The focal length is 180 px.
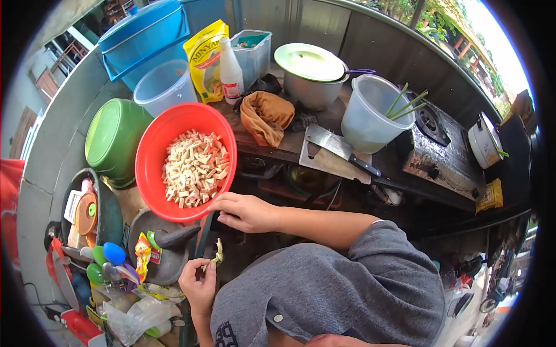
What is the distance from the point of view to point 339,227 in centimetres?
30.2

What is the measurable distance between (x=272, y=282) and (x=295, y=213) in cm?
13.8

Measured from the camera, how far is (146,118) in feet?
1.696

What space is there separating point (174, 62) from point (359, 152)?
0.718m

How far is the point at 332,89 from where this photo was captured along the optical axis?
0.525m

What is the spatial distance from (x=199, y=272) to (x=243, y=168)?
0.794 m

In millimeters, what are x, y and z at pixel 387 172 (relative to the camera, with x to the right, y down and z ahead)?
(396, -14, 512)

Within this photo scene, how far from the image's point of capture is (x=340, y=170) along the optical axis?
20.14 inches

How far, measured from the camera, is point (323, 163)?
0.516 m

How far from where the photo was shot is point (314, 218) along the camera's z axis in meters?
0.321

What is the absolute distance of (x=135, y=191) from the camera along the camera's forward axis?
1.717 feet

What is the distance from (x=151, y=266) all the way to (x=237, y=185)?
88.7 cm

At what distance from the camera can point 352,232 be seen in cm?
29.2

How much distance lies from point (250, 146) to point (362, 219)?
1.221ft

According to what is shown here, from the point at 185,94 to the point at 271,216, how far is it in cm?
44.0

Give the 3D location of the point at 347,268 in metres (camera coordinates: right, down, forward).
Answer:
(0.106, 0.126, 0.206)

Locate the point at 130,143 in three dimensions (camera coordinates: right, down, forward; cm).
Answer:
(-46.9, -11.2, 44.9)

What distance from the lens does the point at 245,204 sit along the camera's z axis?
31.6cm
